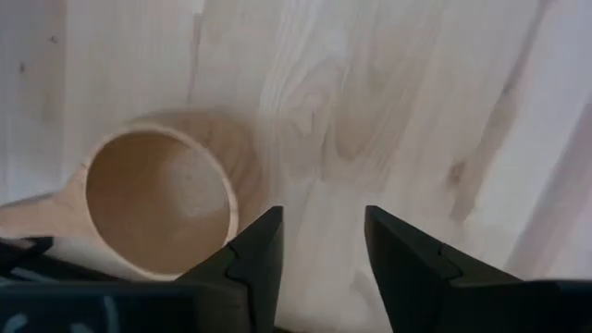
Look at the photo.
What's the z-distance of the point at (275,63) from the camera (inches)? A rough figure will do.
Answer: roughly 7 in
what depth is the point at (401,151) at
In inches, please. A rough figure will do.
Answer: roughly 7 in
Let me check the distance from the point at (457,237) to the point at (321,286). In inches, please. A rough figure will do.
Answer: roughly 4 in
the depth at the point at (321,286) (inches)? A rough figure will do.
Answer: roughly 9 in
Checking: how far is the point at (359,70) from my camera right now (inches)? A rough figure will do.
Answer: roughly 7 in
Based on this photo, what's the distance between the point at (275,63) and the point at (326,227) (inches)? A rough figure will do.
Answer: roughly 4 in
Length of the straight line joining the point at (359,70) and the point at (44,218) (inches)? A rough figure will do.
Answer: roughly 8 in
